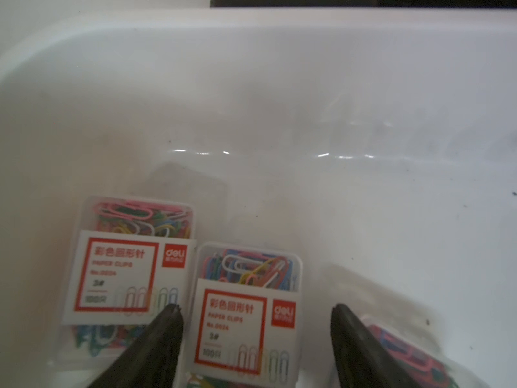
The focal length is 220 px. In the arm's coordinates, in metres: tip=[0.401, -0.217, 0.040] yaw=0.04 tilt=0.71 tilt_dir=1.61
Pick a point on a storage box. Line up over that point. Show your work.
Storage box: at (283, 67)
Where the gripper would land: (257, 313)
Offset right in the picture ≈ 0.010 m
Offset up in the picture ≈ 0.092 m
Picture right, in the arm's axes = (cos(yaw), sin(yaw)) = (cos(0.04), sin(0.04)) = (0.999, 0.040)
Picture up, in the arm's axes = (-sin(yaw), cos(yaw)) = (-0.040, 0.999)
Move = offset right × picture right + offset up × picture up = 0.010 × (0.999, 0.040) + 0.092 × (-0.040, 0.999) = (0.006, 0.092) m
Target = tip + move = (0.401, -0.217) + (0.006, 0.092) = (0.407, -0.125) m
Distance to move = √(0.006² + 0.092²) = 0.092 m
Lined up before the move (within 0.02 m)? 0.092 ≥ 0.02, so no
